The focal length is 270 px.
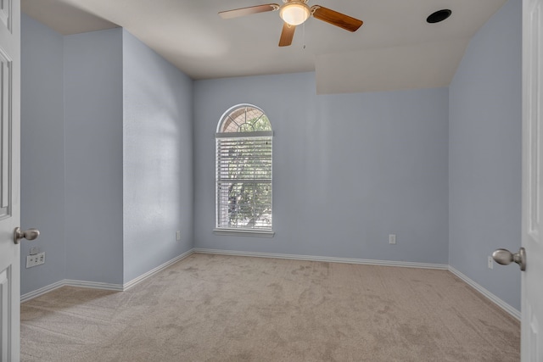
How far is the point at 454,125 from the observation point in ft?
10.9

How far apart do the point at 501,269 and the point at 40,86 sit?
466 cm

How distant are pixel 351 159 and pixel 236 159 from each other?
1.70 metres

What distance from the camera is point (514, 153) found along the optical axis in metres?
2.27

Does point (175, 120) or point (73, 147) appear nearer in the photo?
point (73, 147)

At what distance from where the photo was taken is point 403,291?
280cm

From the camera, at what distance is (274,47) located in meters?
3.20

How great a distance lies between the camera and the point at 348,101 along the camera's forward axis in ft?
12.3

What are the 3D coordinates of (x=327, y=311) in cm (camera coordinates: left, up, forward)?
(-49, -113, 236)

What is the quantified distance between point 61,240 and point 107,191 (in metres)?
0.73

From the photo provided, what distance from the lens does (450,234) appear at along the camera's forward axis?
3.45 m

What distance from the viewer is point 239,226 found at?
4.16 meters

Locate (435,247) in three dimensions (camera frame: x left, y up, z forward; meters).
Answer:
(-2.13, -0.86, 3.53)

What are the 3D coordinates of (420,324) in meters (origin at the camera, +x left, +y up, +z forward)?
(-1.18, -1.14, 2.16)

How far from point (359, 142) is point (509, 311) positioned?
232 cm

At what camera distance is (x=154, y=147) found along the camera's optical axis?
3316 millimetres

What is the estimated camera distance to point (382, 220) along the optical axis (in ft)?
12.1

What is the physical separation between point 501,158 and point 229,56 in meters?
3.09

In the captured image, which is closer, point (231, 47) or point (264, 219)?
point (231, 47)

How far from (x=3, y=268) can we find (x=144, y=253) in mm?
2318

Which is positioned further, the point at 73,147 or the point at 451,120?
the point at 451,120
